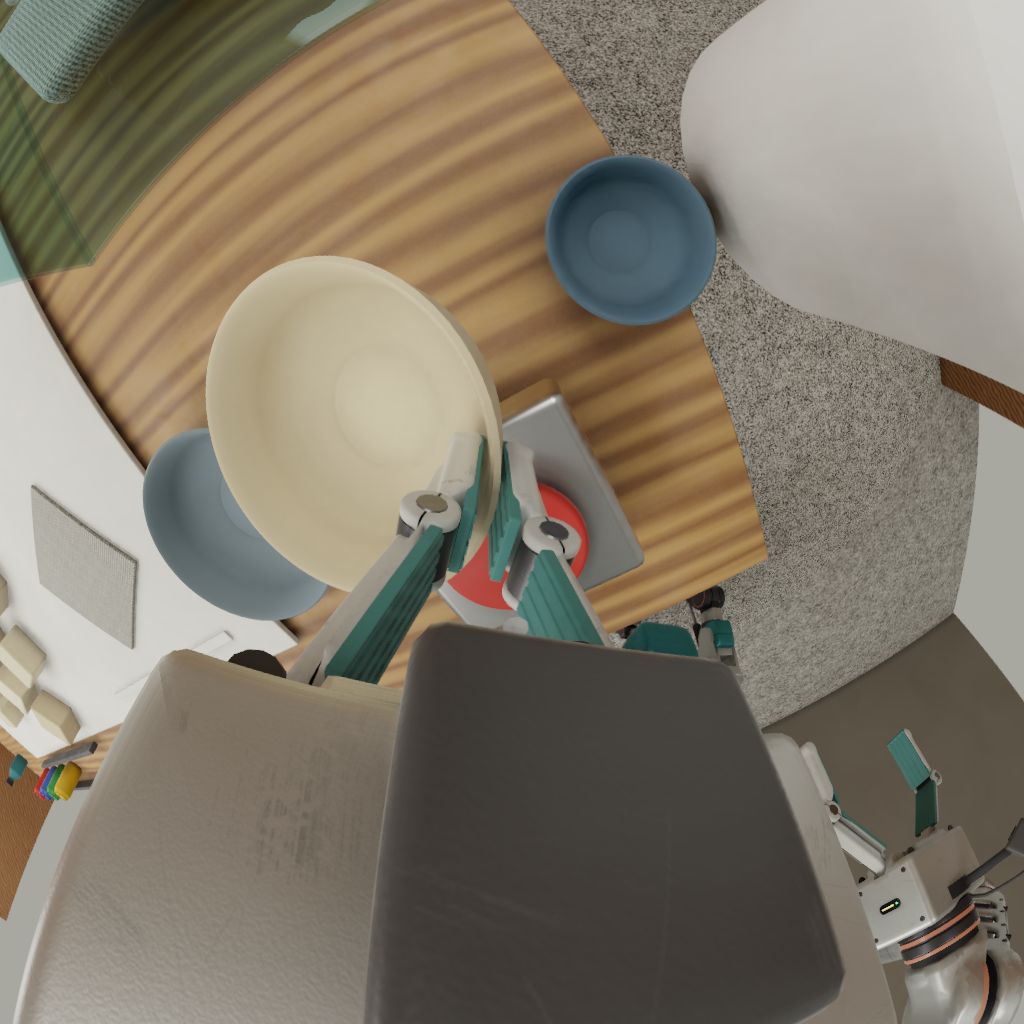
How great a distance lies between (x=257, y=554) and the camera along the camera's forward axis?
0.383 meters

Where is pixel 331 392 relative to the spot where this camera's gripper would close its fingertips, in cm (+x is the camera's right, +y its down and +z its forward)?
(-7.7, -4.7, 3.4)

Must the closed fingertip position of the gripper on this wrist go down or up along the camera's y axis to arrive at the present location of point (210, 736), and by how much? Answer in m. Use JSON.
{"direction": "down", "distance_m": 0.035}

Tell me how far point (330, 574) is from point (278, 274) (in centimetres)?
13.0

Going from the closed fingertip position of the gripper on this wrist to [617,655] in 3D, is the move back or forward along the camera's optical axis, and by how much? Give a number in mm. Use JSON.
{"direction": "back", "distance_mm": 134}

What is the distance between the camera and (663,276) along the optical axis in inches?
10.90

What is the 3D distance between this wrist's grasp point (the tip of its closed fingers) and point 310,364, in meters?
0.105

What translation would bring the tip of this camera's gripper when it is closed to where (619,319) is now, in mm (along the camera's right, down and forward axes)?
(76, -108, 94)

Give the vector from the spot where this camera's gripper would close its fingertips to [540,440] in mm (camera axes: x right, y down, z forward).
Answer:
(27, -32, 106)

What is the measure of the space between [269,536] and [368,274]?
5.15 inches

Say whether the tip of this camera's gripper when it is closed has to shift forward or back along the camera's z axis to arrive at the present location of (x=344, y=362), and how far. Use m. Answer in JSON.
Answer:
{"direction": "forward", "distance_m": 0.025}

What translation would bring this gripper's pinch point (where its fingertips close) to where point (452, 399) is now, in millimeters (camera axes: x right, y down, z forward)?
(-15, -36, 17)

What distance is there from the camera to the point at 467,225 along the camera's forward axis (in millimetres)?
269

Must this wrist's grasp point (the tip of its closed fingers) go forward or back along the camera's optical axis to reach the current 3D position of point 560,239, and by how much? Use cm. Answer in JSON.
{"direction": "forward", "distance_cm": 8.8}

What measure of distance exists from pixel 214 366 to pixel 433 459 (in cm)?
10.8

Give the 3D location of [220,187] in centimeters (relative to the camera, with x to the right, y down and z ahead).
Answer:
(-21.4, -23.8, 23.5)

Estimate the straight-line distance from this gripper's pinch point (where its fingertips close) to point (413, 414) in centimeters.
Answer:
5.6

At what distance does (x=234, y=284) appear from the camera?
0.276 m

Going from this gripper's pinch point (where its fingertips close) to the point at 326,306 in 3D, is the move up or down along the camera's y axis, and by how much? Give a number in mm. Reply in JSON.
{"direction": "up", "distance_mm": 76}

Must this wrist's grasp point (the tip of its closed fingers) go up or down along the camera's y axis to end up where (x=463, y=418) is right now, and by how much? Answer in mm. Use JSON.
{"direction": "up", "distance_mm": 28}
